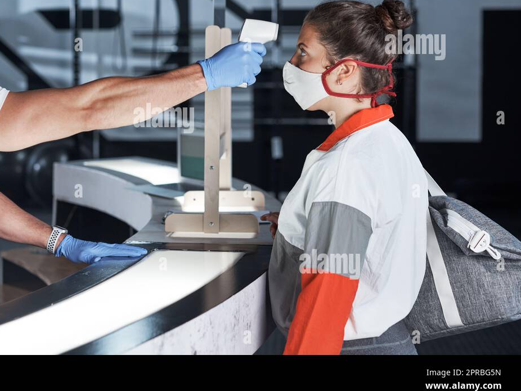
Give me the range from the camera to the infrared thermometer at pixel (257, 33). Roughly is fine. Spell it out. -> Two hundred seven centimetres.
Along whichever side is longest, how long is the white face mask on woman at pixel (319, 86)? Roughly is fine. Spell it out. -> Twenty-one centimetres.
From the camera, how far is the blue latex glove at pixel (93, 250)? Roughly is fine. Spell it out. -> Two hundred fourteen centimetres.
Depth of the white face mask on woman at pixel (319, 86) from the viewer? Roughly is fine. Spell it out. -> Two hundred centimetres.
